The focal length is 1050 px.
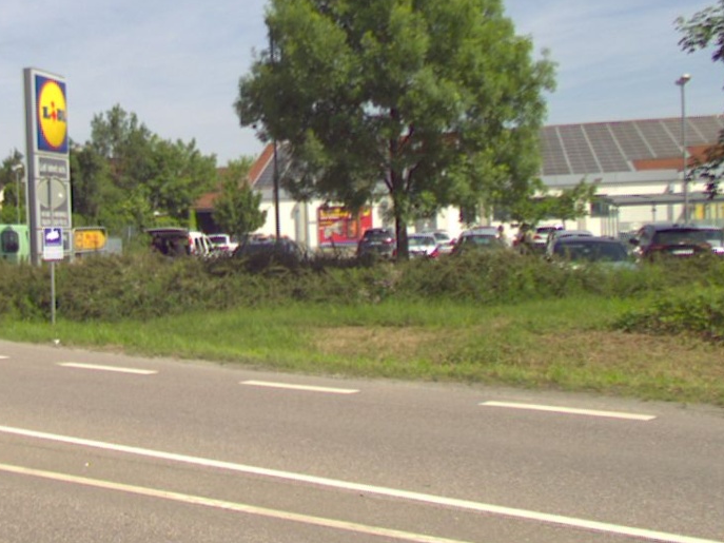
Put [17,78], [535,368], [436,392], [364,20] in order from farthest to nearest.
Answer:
[17,78] > [364,20] > [535,368] > [436,392]

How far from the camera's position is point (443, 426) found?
9320mm

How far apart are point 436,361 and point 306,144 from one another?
8.37 meters

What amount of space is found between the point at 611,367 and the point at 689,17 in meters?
10.1

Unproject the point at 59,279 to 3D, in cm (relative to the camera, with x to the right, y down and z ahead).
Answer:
(-589, 17, 2008)

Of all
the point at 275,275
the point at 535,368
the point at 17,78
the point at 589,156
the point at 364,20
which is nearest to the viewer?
the point at 535,368

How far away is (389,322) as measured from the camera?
1752 centimetres

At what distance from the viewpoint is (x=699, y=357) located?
1467 cm

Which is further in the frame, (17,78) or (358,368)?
(17,78)

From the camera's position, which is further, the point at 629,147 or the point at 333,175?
the point at 629,147

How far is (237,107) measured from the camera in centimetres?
2099

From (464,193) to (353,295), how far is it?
8.52ft

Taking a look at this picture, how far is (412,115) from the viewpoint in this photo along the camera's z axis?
1869cm

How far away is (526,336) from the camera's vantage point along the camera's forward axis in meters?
15.8

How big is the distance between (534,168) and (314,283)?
15.3 ft

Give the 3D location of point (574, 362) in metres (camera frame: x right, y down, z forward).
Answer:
(2.62, 1.13, 14.66)

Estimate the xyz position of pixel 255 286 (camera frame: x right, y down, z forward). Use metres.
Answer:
(-1.98, 0.27, 19.74)

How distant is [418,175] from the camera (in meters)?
20.6

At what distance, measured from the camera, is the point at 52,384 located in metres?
12.1

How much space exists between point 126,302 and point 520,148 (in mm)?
7755

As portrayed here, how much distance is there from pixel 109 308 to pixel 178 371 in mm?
6381

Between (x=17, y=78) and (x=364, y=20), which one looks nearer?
(x=364, y=20)

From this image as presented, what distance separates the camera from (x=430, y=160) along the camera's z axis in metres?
19.8
